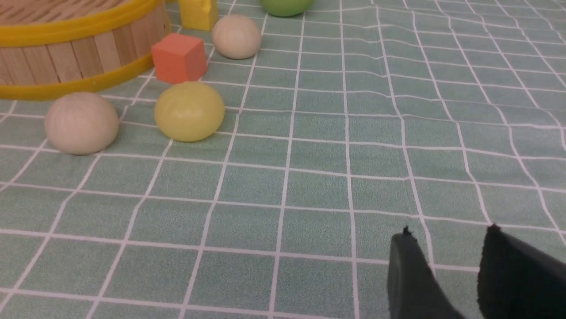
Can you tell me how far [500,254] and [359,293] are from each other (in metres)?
0.14

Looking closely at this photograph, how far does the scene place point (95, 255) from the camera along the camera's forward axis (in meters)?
0.25

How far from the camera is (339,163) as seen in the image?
315 mm

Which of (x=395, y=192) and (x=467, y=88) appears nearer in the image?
(x=395, y=192)

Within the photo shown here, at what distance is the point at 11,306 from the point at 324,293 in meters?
0.17

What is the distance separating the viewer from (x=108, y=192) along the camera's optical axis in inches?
11.22

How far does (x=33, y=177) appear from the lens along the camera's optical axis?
0.29 meters

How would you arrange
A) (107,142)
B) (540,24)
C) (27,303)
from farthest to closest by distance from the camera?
(540,24) → (107,142) → (27,303)

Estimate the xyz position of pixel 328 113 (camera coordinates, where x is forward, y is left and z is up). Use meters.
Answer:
(0.363, -0.041, 0.045)

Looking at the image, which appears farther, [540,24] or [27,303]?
[540,24]

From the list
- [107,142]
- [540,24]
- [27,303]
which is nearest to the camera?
[27,303]

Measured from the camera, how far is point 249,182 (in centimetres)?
29.7

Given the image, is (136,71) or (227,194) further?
(136,71)

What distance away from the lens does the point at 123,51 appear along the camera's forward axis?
374 millimetres

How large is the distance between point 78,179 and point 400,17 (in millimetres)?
422

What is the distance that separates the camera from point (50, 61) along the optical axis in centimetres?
34.2

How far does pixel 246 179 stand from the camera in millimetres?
299

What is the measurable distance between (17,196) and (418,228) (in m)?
0.28

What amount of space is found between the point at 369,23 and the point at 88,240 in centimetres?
40.3

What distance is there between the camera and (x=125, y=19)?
35.2cm

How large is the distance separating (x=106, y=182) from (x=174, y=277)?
0.324ft

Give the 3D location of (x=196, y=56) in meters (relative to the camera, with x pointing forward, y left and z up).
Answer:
(0.379, 0.082, 0.100)

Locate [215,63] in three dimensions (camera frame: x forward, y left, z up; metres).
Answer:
(0.419, 0.071, 0.103)
